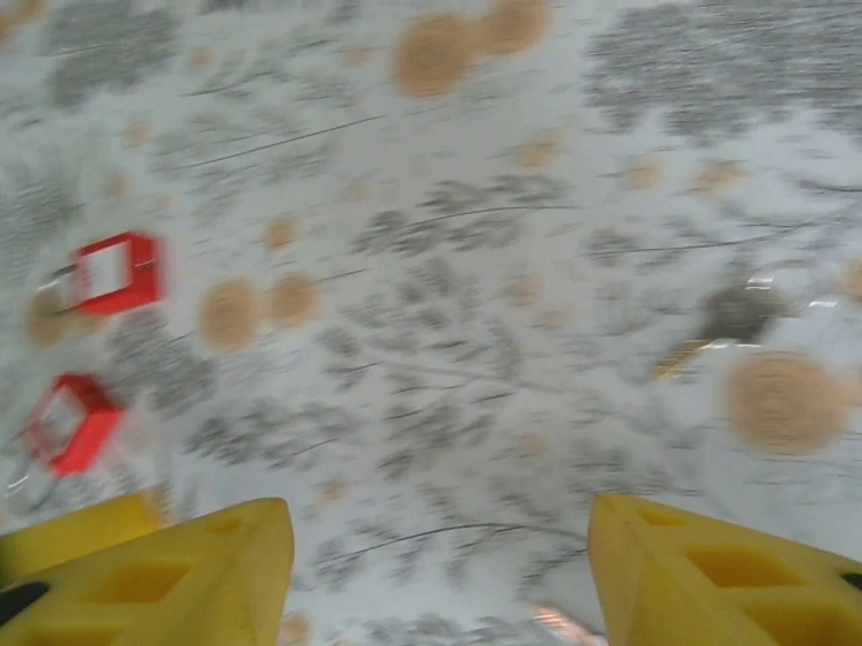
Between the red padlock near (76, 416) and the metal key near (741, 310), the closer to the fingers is the metal key.
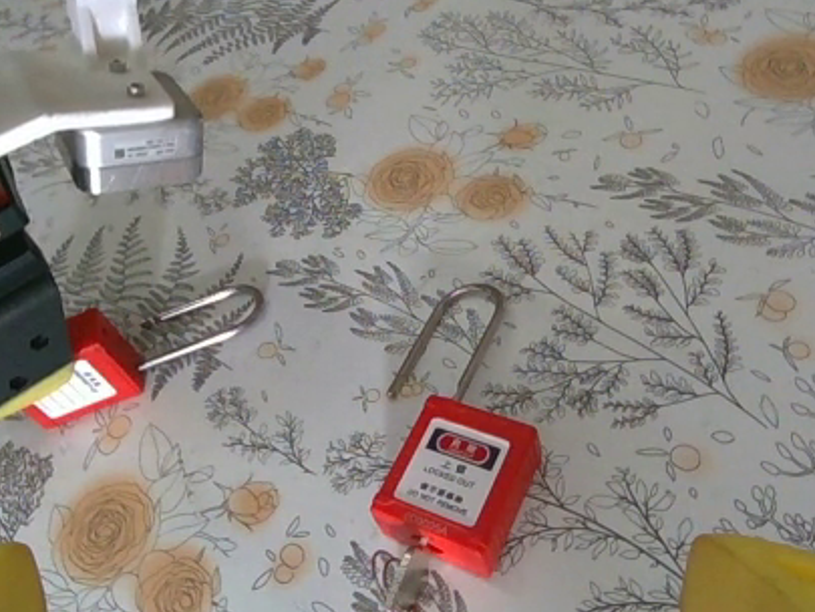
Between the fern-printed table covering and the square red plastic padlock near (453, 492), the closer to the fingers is the square red plastic padlock.
